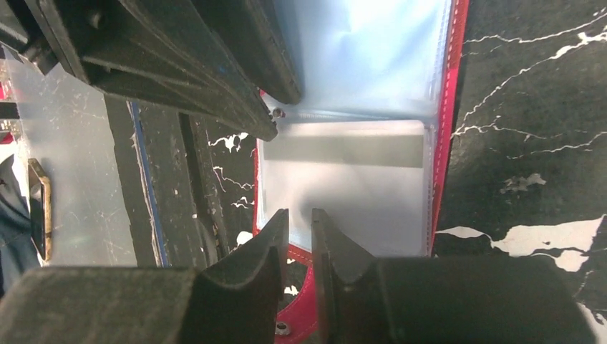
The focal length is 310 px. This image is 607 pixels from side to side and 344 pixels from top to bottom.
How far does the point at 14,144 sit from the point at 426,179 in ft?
2.524

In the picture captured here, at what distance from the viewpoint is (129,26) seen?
0.108 metres

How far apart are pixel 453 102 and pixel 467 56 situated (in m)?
0.017

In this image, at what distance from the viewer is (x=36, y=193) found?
1.613 feet

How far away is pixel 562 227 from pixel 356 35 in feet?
0.341

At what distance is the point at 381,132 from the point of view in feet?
0.429

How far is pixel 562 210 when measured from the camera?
0.103 meters

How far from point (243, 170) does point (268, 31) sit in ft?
0.306

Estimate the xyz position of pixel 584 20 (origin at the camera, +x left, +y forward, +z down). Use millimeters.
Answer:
(-85, 94, -47)

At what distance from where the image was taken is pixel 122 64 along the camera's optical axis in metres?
0.110

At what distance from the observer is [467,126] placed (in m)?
0.117

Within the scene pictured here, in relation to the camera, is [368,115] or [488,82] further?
[368,115]

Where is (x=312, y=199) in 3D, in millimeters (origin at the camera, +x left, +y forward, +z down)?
(-4, 158, 12)

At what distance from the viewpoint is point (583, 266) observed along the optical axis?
0.102m

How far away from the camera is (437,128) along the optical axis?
11.9 centimetres

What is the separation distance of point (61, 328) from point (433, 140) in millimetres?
119

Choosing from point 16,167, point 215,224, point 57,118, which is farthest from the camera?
point 16,167

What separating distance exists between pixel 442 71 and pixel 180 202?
21.8 centimetres

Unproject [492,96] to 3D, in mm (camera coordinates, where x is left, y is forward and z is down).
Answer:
(-68, 111, -28)

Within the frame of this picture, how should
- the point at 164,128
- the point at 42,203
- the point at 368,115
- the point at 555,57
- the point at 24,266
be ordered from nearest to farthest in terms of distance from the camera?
the point at 555,57
the point at 368,115
the point at 164,128
the point at 42,203
the point at 24,266

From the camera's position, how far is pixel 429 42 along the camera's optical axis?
11.4 centimetres

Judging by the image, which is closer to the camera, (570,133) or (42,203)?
(570,133)
